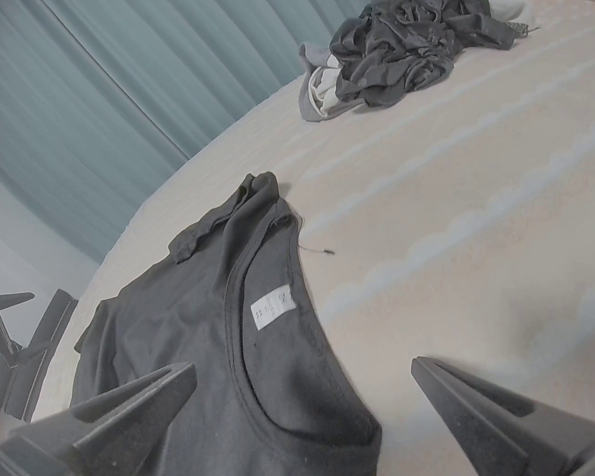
### How far away does pixel (x=133, y=73) sit from the point where this was shot? Roughly is fine.
approximately 111 centimeters

### What distance is pixel (x=401, y=90) from the camera at? Roughly is fine.
approximately 26 centimeters

### Looking at this photo, is pixel (x=358, y=287) or pixel (x=115, y=188) farther from where the picture was taken?
pixel (x=115, y=188)

### Given 10 centimeters, is pixel (x=283, y=183) nearer the camera than that? Answer yes or no.
no

### How far does the camera sit from pixel (x=237, y=76)? Roughly is fine.
approximately 124 centimeters

### Depth estimate for pixel (x=421, y=441), please. Roughly is fine.
approximately 7 centimeters

### Find the distance between pixel (x=401, y=90) and pixel (x=237, y=76). Roughly is fine.
approximately 134 centimeters

